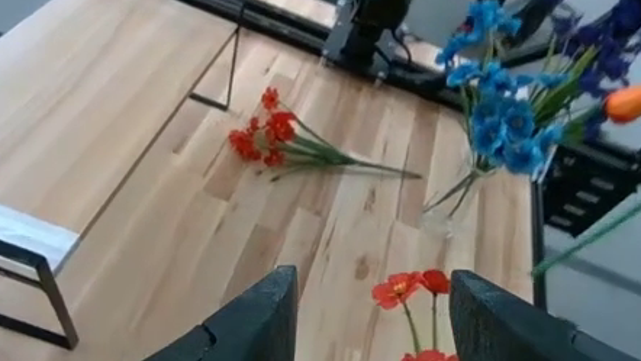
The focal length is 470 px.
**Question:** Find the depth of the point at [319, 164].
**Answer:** 70.8 cm

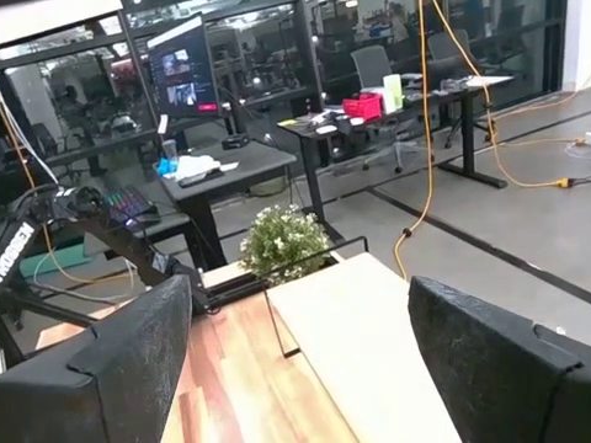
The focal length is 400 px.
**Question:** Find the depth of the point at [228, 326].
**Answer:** 84.5 cm

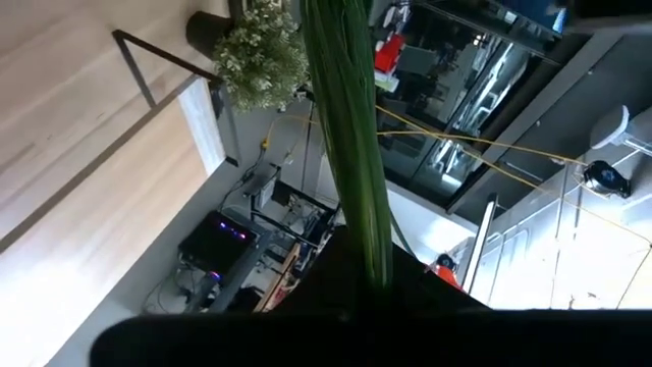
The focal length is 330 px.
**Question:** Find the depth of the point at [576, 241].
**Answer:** 311.2 cm

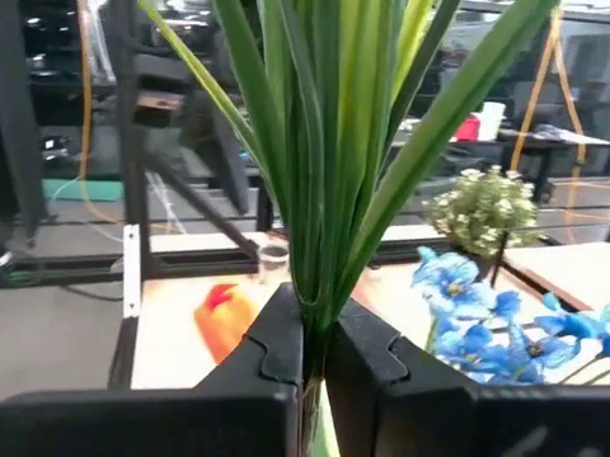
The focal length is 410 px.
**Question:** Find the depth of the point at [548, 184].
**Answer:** 318.7 cm

